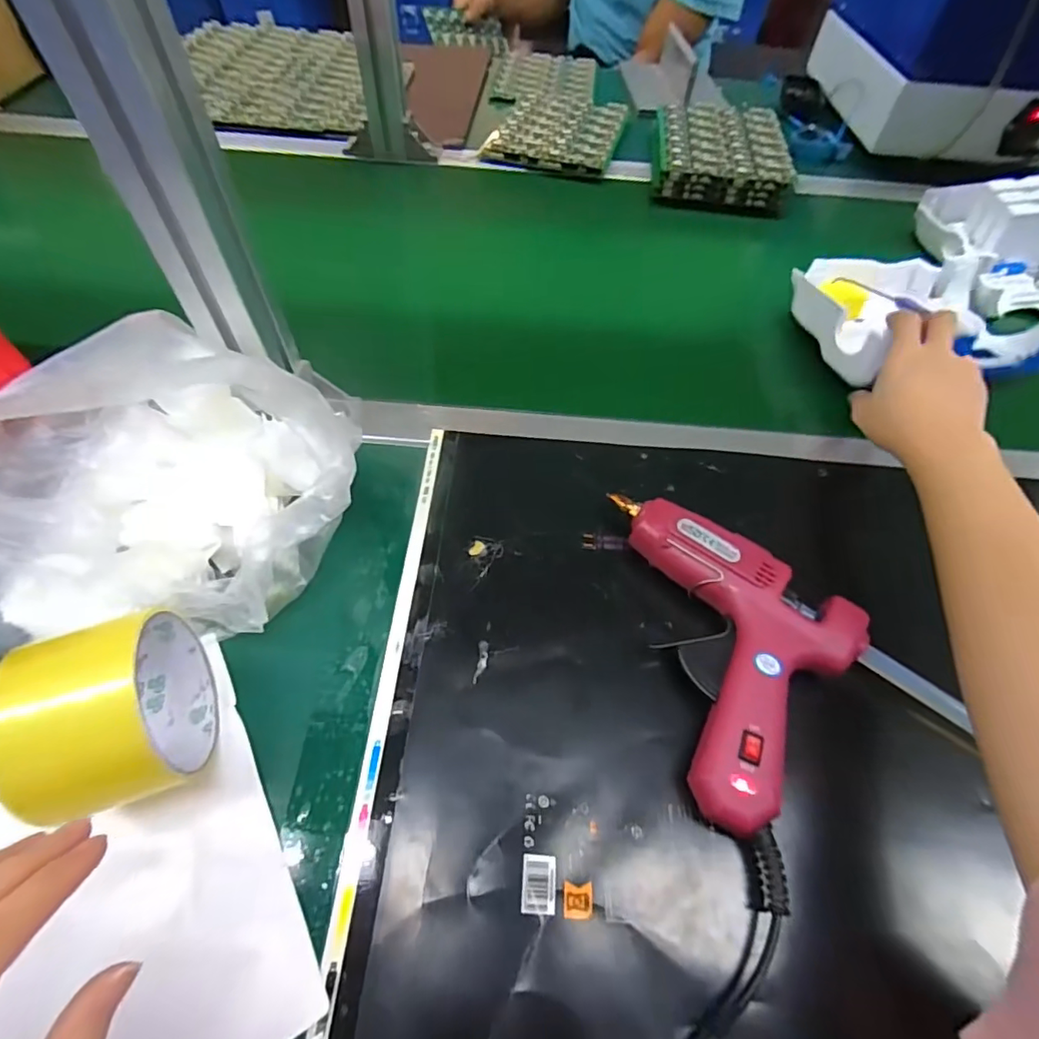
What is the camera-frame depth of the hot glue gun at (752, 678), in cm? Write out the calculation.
Edge pixels: (657, 498), (750, 836)
Physical size parallel to the image plane ≈ 20.8 cm
Size in pixels = √((750 - 657)² + (836 - 498)²) = 351 px
Focal length ≈ 530 px
Depth = focal length × physical size / size in pixels = 530 × 20.8 / 351 = 31.4 cm
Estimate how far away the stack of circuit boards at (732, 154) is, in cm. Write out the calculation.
Edge pixels: (652, 162), (793, 163)
Physical size parallel to the image plane ≈ 17.3 cm
Size in pixels = √((793 - 652)² + (163 - 162)²) = 141 px
Depth = focal length × physical size / size in pixels = 530 × 17.3 / 141 = 65.0 cm
